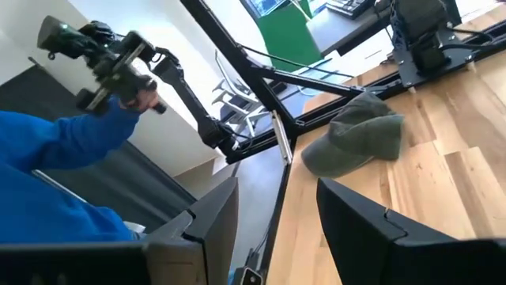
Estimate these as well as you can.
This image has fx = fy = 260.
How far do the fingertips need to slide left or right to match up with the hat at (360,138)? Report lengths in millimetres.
The horizontal offset in the image from the tool tip to the hat at (360,138) is 190mm right.
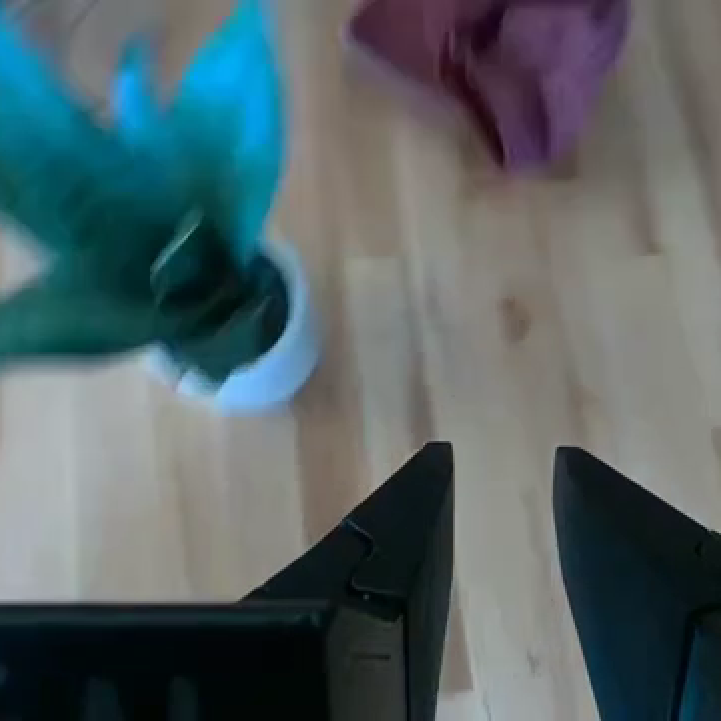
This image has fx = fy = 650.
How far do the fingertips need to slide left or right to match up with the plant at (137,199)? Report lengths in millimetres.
The horizontal offset in the image from the tool tip to the plant at (137,199) is 145mm left.
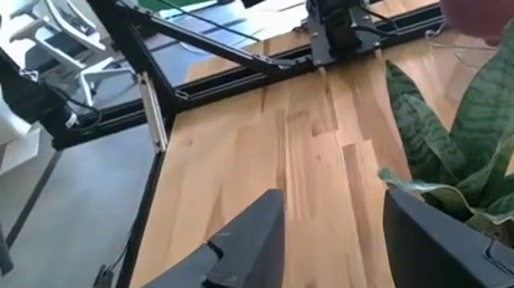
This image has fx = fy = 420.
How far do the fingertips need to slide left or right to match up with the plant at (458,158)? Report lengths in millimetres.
The horizontal offset in the image from the tool tip to the plant at (458,158) is 122mm right.
